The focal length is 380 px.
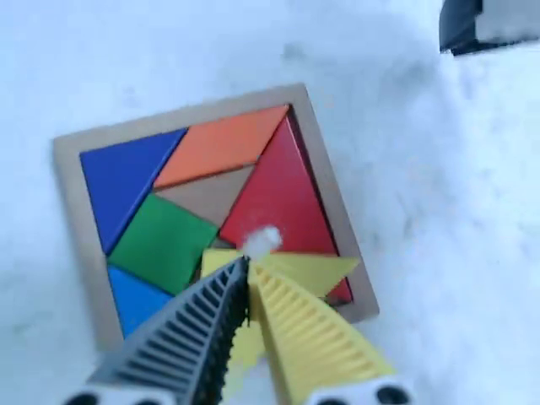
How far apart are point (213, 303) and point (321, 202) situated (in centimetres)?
8.9

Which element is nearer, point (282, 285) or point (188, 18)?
point (282, 285)

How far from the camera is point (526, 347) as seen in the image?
0.610 ft

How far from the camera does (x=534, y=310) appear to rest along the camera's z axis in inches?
7.48

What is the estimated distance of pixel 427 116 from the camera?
204mm

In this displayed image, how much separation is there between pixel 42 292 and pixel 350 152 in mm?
157

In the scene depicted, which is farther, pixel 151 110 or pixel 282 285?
pixel 151 110

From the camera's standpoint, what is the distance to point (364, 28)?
0.210 meters

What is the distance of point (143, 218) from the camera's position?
0.168 metres

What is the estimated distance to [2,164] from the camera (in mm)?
174

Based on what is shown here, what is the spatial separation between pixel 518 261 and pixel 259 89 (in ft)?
0.520

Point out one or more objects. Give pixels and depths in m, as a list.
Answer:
- green square (164, 240): 0.168 m
- red triangle (278, 194): 0.178 m
- tray (333, 180): 0.183 m

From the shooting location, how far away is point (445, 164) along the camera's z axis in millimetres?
200

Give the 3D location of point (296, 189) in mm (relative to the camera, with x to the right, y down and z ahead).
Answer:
(13, -7, 180)

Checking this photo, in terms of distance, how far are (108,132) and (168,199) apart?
4.1 cm

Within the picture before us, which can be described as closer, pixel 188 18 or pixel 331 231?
pixel 331 231

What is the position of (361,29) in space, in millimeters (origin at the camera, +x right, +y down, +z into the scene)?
(50, -96, 210)

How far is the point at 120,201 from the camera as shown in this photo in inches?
6.64
